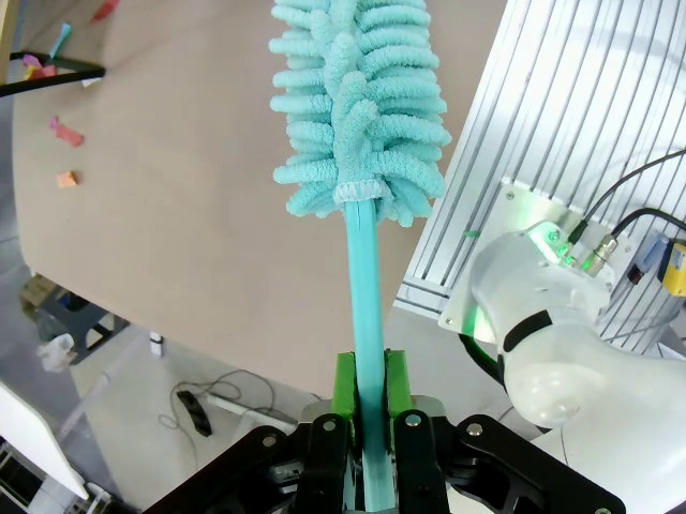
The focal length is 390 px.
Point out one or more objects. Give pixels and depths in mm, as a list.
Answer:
- teal duster [358, 96]: 111 mm

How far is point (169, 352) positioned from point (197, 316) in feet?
5.141

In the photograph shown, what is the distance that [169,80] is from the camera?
0.346 metres

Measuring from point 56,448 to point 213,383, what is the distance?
988mm

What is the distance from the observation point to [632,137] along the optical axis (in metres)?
0.407

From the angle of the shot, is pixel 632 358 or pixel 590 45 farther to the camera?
pixel 590 45

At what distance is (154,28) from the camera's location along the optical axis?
32.1cm

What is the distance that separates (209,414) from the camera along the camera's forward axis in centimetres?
200.7

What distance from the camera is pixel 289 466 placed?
9.5cm

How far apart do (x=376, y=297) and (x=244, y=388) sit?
6.195 feet

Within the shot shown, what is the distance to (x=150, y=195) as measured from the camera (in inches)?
16.17

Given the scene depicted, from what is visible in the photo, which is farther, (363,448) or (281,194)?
(281,194)

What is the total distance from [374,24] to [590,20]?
449 mm

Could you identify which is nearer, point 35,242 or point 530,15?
point 530,15

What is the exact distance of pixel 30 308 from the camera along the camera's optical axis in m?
1.647

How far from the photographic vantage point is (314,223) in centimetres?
39.4

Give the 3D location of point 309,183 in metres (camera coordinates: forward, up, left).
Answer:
(0.131, 0.027, 0.012)

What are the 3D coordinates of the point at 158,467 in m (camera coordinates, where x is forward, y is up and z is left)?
(2.553, -1.628, 1.490)
